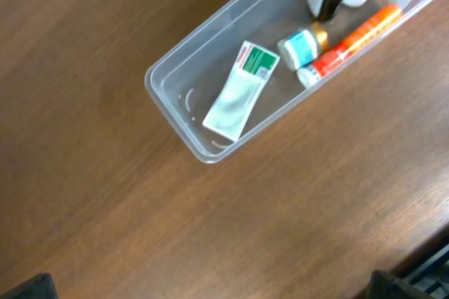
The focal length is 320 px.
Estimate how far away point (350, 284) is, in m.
0.421
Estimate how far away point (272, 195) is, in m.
0.436
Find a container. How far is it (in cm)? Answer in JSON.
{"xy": [186, 77], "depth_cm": 42.4}
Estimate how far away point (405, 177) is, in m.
0.412
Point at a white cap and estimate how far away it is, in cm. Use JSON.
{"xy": [308, 74], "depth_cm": 39.5}
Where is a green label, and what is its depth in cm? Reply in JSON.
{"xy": [260, 59], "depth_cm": 40.6}
